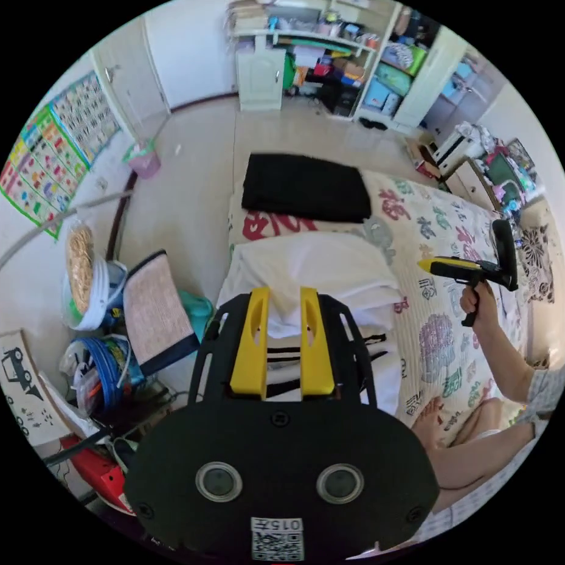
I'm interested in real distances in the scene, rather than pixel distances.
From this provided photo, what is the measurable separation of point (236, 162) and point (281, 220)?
1.043 m

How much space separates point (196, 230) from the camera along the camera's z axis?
3.018 ft

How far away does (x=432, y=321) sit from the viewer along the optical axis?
1.253ft

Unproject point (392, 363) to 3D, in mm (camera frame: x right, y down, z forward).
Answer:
(211, 156, 263)

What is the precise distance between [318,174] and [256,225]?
0.222m

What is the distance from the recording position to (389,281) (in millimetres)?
334

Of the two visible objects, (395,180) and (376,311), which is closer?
(376,311)

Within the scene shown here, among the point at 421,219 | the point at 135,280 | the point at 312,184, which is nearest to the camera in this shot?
the point at 312,184

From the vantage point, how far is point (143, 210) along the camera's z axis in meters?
0.940

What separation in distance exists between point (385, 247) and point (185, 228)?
1.049 m

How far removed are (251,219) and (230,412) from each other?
41.2cm

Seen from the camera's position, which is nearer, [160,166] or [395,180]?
[395,180]

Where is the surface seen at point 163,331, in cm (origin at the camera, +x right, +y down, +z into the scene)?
(-44.7, 18.3, 53.4)

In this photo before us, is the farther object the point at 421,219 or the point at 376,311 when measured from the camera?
the point at 421,219

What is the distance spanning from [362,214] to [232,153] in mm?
1223

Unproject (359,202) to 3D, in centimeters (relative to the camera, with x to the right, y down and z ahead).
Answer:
(20.7, -21.7, 40.1)

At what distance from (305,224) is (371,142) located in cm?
180.3

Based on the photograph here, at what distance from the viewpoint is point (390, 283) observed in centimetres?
33.5

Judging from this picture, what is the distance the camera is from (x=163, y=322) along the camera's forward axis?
0.544 metres

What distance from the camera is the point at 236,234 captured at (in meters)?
0.396

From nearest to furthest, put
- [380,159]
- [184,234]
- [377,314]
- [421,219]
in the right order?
[377,314] < [421,219] < [184,234] < [380,159]

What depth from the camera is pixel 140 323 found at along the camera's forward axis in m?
0.537

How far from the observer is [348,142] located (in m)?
1.223
